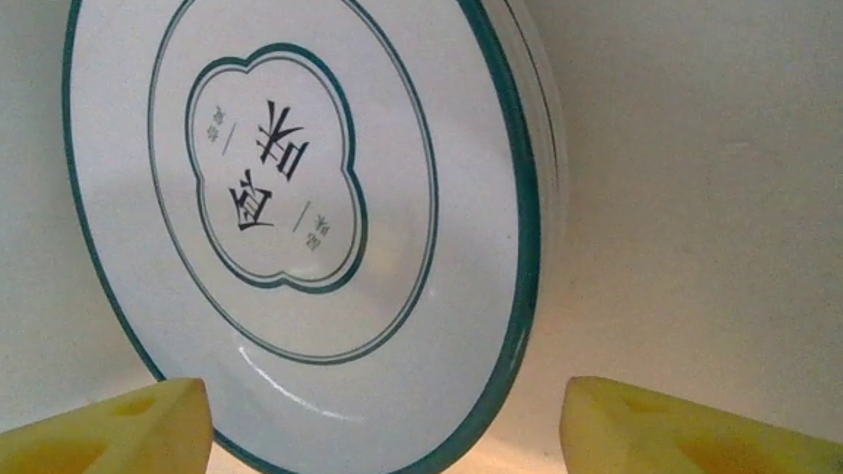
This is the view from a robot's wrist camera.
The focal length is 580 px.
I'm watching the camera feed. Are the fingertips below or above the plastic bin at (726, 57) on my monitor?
below

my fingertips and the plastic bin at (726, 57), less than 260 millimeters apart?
yes

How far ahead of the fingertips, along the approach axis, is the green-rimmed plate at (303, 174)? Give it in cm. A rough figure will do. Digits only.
7

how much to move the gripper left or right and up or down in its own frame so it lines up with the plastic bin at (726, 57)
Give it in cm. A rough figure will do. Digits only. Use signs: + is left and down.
[-8, -4]

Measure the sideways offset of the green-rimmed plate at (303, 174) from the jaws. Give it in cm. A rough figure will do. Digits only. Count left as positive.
+2

